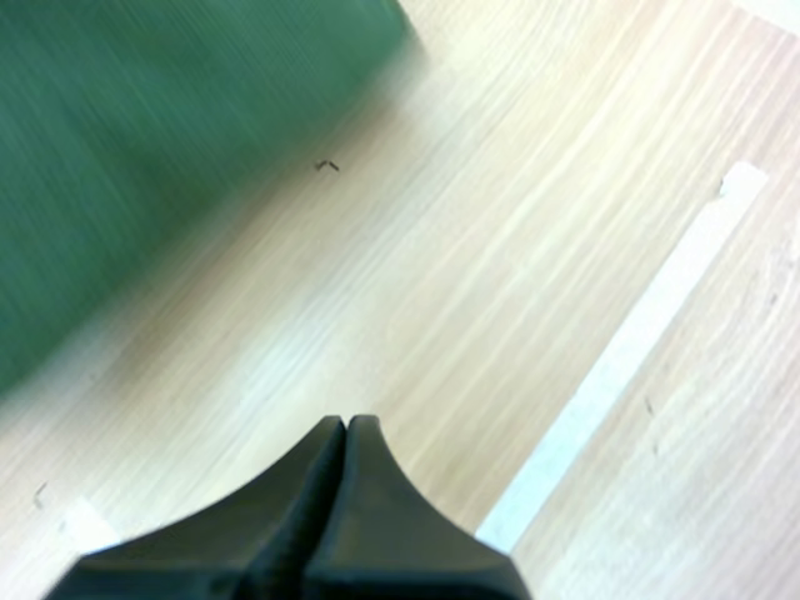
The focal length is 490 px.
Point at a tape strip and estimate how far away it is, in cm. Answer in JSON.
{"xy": [625, 361], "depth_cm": 16.4}
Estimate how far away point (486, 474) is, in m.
0.160
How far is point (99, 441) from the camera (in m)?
0.173
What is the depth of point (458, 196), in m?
0.180
